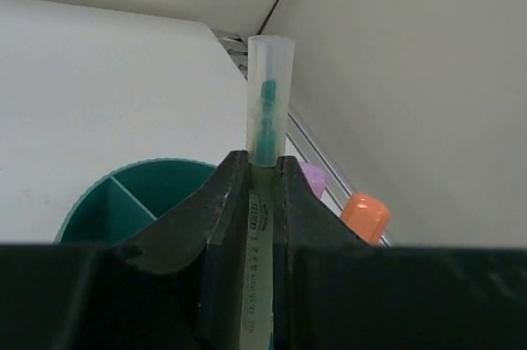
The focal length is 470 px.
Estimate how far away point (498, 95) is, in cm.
48.3
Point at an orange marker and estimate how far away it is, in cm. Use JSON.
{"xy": [364, 214], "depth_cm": 24.4}
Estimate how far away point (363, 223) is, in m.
0.24
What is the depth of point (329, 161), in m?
0.57
